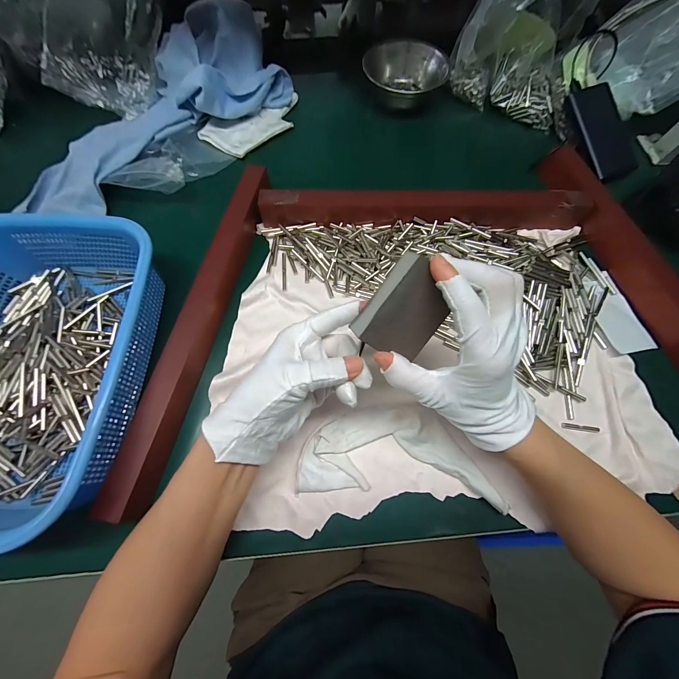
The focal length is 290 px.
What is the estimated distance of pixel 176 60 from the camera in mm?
401

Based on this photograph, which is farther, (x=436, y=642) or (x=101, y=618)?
(x=436, y=642)

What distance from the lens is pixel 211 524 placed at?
0.21 m

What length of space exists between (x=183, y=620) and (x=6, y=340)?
0.32 m

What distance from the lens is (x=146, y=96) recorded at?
17.54 inches

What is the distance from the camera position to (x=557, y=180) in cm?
39.3

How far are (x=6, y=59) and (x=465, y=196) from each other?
69.2cm

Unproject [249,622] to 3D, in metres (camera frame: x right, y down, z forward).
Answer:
(-0.104, 0.329, 0.339)

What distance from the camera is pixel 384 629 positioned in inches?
10.55

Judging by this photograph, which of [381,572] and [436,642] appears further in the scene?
[381,572]

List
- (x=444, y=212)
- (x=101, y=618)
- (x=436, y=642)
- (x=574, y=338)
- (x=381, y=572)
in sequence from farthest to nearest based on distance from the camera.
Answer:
(x=381, y=572), (x=444, y=212), (x=574, y=338), (x=436, y=642), (x=101, y=618)

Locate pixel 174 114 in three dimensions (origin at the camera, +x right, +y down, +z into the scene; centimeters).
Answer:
(-23.3, -31.8, 41.2)

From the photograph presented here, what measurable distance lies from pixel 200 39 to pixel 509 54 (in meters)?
0.44

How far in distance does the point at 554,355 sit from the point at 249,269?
35.9cm

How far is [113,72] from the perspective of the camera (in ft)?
1.39

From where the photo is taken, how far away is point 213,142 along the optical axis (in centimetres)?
42.5

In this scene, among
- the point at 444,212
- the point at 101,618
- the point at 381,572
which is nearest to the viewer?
the point at 101,618

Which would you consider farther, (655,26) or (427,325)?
(655,26)

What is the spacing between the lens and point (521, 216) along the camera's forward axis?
14.46 inches

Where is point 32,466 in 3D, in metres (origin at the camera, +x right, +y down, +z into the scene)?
(-0.281, 0.116, 0.268)

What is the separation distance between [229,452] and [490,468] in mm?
233

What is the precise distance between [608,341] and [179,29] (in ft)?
2.16

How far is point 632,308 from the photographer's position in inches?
13.41
